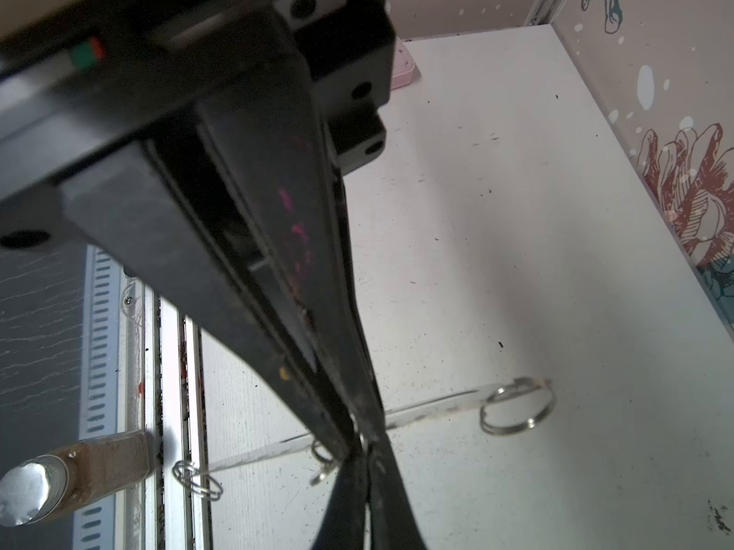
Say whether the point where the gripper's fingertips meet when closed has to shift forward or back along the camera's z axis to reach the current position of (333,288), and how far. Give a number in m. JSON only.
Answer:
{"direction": "back", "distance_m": 0.030}

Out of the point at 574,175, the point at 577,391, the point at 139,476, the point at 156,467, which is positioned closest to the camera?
the point at 139,476

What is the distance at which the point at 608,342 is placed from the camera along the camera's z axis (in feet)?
1.381

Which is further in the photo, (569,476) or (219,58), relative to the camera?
(569,476)

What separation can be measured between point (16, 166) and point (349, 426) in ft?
0.273

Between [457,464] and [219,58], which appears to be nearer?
[219,58]

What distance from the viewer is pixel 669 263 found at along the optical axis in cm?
46.3

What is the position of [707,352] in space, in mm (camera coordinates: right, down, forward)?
(469, 100, 424)

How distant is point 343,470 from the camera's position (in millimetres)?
77

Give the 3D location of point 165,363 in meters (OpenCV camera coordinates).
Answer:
(-0.249, 0.103, 0.385)

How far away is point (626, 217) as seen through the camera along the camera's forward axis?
0.484m

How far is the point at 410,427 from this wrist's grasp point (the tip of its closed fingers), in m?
0.312

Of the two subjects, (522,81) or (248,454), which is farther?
(522,81)

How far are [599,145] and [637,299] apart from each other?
256 mm

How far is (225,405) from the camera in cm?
37.5

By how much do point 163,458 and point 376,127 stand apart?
1.401 ft

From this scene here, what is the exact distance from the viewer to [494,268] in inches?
17.54

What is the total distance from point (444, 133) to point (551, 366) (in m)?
0.372

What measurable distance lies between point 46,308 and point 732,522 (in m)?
0.869

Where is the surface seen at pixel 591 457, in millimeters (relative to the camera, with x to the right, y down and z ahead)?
(273, 207, 376)

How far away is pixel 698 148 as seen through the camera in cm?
45.9

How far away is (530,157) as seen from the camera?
0.511 metres

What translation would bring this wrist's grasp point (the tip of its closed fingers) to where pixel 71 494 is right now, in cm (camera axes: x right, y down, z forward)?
(-24.2, 12.0, 16.2)

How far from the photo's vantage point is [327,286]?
65 millimetres

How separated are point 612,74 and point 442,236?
0.454m

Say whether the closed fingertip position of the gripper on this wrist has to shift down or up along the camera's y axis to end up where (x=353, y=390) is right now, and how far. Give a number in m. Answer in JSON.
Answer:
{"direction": "up", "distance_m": 0.024}

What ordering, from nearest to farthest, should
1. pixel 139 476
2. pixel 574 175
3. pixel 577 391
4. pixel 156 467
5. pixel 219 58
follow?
pixel 219 58, pixel 139 476, pixel 156 467, pixel 577 391, pixel 574 175
